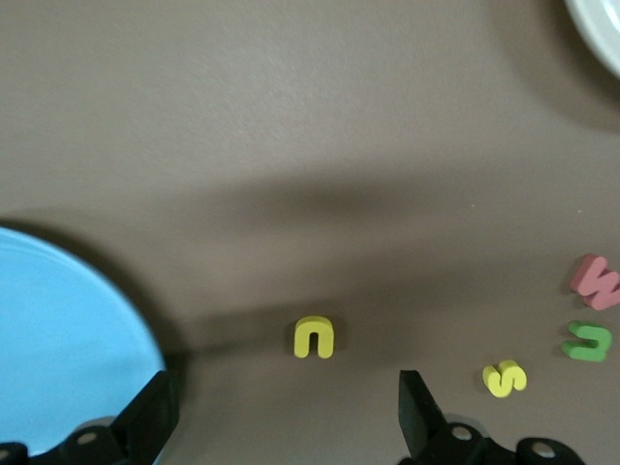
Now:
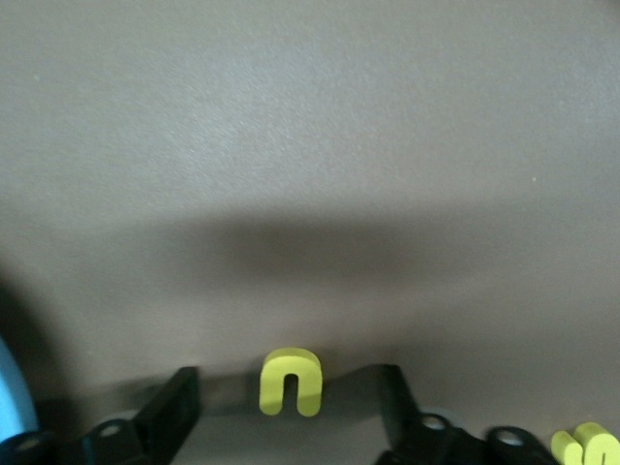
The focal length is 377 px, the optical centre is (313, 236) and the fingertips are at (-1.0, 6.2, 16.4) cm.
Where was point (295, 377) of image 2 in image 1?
[316, 334]
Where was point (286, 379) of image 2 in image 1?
[311, 335]
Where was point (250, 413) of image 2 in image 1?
[287, 356]
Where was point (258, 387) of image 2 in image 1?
[292, 339]
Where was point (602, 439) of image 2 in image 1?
[513, 369]
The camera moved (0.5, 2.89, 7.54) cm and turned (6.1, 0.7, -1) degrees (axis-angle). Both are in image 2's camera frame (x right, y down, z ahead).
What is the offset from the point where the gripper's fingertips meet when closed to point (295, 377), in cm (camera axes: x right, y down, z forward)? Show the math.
Same point in image 1: (316, 334)
Lens distortion: small
Corrected for the turn = (316, 334) rotated by (-6.1, -0.7, 1) degrees = (309, 378)
Parallax in x = 309 - 295 = 14 px
Pixels from centre = 309 - 313 = -4 px
Depth = (focal length × move right - pixels from centre × move ahead) / parallax = (377 × 0.5 - (-4) × 7.54) / 14 = (188.5 - (-30.16)) / 14 = 218.66 / 14 = 15.6 cm
Right of the camera = (x - centre x) × depth / focal length = (295 - 313) × 15.6 / 377 = -0.7 cm
Down from the camera = (y - centre y) × depth / focal length = (377 - 236) × 15.6 / 377 = 5.8 cm
Offset = (right, down, depth) - fingertips = (-0.7, 5.8, 15.6) - (-1.0, 6.2, 16.4) = (0.3, -0.4, -0.8) cm
Is that point where the fingertips would close? yes
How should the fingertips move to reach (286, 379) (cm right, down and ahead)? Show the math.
Same point in image 1: (311, 335)
Lens distortion: small
Corrected for the turn = (311, 335) rotated by (-6.1, -0.7, 1) degrees = (304, 379)
Parallax in x = 304 - 286 = 18 px
Pixels from centre = 304 - 313 = -9 px
Depth = (focal length × move right - pixels from centre × move ahead) / parallax = (377 × 0.5 - (-9) × 7.54) / 18 = (188.5 - (-67.86)) / 18 = 256.36 / 18 = 14.2 cm
Right of the camera = (x - centre x) × depth / focal length = (286 - 313) × 14.2 / 377 = -1.0 cm
Down from the camera = (y - centre y) × depth / focal length = (379 - 236) × 14.2 / 377 = 5.4 cm
Offset = (right, down, depth) - fingertips = (-1.0, 5.4, 14.2) - (-1.0, 6.2, 16.4) = (0.0, -0.8, -2.2) cm
Is that point where the fingertips would close? maybe
